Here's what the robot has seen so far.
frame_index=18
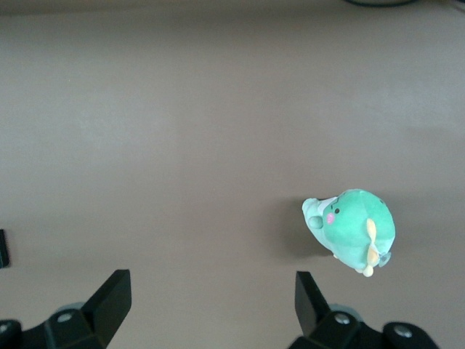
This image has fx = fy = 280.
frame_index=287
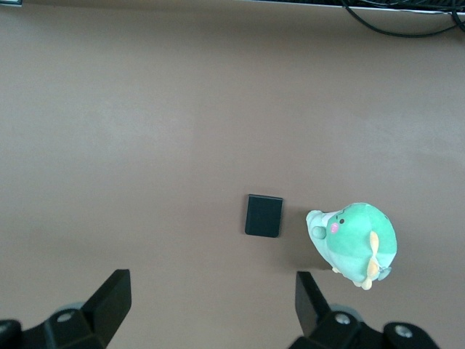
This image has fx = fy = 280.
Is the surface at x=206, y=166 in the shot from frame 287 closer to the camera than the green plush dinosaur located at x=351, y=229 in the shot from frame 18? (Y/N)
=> N
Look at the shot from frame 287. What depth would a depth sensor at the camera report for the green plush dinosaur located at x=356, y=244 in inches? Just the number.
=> 16.5
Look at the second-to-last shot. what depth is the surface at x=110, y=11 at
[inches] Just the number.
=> 21.9
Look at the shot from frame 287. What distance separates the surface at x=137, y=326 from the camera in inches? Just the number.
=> 24.4
